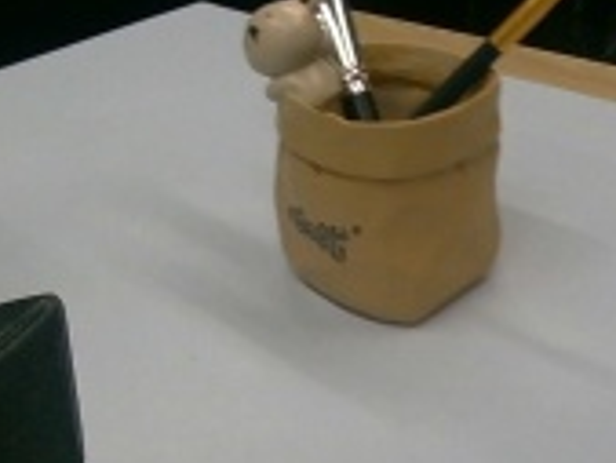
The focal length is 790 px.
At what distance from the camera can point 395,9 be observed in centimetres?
149.7

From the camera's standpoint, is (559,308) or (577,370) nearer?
(577,370)

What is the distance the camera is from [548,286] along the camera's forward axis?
0.287 meters

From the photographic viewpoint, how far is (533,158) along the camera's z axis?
14.78 inches

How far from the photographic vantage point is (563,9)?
154.3cm

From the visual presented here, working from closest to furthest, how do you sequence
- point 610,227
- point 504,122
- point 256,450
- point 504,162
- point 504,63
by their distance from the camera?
point 256,450, point 610,227, point 504,162, point 504,122, point 504,63

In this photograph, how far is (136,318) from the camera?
30.2cm

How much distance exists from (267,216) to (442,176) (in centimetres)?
12.1

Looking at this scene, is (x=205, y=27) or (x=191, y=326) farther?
(x=205, y=27)

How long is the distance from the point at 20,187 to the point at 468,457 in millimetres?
274

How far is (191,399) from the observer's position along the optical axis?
25.9 cm

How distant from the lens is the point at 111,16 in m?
1.285

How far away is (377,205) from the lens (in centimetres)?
25.3

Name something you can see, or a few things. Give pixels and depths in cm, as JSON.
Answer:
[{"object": "pencil", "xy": [523, 16], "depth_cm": 25.1}]

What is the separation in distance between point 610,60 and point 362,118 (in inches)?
66.89

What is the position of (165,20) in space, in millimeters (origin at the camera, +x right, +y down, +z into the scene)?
(-103, -155, 618)

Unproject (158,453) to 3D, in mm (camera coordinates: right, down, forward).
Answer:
(-45, 67, 240)

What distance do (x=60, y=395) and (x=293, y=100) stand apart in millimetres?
190
